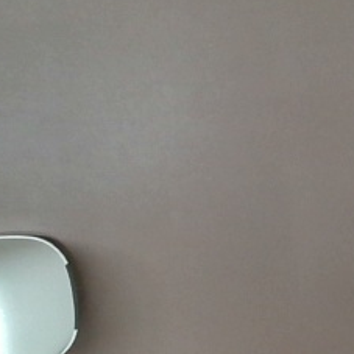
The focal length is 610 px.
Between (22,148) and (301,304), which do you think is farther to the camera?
(22,148)

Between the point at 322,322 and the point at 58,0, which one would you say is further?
the point at 58,0

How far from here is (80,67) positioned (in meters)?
0.66

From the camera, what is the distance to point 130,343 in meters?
0.66

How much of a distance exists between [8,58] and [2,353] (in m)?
0.31

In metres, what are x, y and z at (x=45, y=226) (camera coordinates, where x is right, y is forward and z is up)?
(-0.135, 0.668, -0.054)

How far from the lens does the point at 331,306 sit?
0.61 m

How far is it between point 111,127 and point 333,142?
0.23 meters

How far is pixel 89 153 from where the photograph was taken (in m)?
0.66

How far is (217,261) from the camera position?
0.64m

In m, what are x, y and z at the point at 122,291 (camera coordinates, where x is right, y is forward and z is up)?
(-0.056, 0.655, -0.122)

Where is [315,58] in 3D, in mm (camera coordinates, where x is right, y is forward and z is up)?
(142, 611, 121)

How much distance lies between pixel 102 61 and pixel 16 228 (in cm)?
19.7

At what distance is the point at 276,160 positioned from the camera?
2.039 feet

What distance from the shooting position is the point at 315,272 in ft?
2.03

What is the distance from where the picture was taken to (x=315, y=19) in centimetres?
61.0

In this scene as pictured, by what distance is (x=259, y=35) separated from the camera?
0.62 metres

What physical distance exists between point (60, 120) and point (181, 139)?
0.13 m

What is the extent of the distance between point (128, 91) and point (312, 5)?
20.7 centimetres

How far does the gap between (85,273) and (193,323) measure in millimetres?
127
